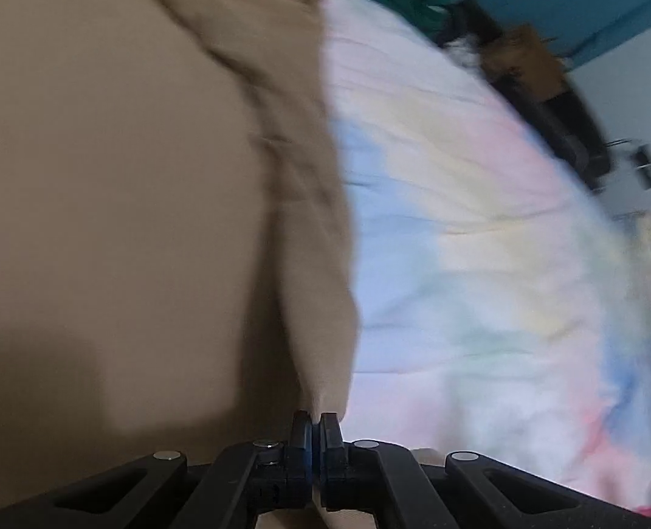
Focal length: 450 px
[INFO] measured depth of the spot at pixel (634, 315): 37 inches
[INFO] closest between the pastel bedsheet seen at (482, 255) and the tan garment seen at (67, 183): the tan garment
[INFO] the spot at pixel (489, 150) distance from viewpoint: 24 inches
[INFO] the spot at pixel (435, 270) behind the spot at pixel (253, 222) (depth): 5 inches
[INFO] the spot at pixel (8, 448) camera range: 5 inches
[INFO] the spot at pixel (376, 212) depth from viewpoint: 14 inches
